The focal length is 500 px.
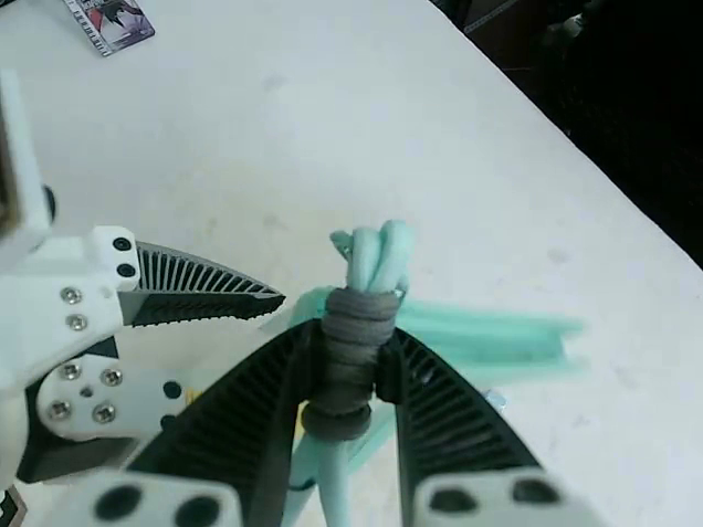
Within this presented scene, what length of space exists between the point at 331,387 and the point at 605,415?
36.0cm

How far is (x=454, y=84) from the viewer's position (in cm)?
47.8

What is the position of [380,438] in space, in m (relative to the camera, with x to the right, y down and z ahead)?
(0.022, 0.130, 0.375)

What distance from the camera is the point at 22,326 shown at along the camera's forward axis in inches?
5.08

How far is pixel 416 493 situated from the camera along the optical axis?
0.260 feet

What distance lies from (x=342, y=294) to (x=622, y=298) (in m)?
0.40

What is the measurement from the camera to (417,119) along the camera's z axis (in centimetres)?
45.7

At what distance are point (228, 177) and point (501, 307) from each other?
251 millimetres

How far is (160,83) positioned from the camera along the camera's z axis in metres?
0.43

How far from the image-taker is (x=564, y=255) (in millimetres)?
444

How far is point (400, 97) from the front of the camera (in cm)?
46.2

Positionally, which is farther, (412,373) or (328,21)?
(328,21)

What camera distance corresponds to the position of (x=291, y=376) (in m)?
0.11

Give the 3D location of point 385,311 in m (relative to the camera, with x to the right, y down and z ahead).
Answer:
(0.009, 0.012, 0.128)

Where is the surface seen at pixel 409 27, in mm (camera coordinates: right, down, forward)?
(58, -235, 498)

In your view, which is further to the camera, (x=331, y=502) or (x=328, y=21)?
(x=328, y=21)

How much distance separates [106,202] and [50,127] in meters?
0.08

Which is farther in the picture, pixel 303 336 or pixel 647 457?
pixel 647 457

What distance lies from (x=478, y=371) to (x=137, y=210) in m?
0.30

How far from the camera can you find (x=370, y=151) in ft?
1.44

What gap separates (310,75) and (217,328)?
245 mm
